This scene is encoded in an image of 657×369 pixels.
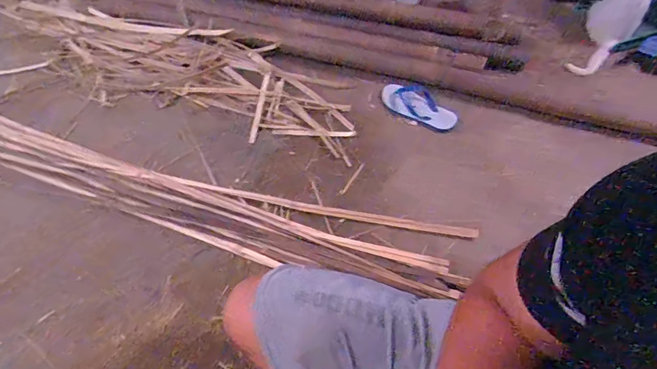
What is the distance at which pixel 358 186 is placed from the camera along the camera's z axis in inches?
44.53

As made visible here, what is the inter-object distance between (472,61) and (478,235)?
62.1 centimetres

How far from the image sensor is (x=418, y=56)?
1295mm

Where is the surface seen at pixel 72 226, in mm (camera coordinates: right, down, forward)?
(-703, 116, 1053)

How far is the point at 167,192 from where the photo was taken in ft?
3.509

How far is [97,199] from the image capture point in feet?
3.531

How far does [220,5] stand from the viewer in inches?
53.66

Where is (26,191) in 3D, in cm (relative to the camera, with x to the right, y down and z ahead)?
(-86.6, 2.1, 110.0)

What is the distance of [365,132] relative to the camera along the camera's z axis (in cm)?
117.5

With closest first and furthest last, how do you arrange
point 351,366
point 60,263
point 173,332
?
point 351,366
point 173,332
point 60,263

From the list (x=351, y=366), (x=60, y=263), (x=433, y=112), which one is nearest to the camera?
(x=351, y=366)

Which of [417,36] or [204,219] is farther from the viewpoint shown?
[417,36]

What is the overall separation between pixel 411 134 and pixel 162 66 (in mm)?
866

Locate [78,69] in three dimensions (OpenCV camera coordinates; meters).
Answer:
(-0.869, -0.399, 1.333)

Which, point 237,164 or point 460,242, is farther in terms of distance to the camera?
point 237,164

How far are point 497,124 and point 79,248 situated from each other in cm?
122.2

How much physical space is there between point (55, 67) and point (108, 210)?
65.4cm

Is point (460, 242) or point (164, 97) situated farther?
point (164, 97)

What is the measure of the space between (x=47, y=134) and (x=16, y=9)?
2.323 feet

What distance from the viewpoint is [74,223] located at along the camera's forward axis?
105.5cm

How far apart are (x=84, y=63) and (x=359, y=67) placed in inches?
37.77

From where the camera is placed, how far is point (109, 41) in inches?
53.84

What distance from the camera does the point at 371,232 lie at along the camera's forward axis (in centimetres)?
99.2
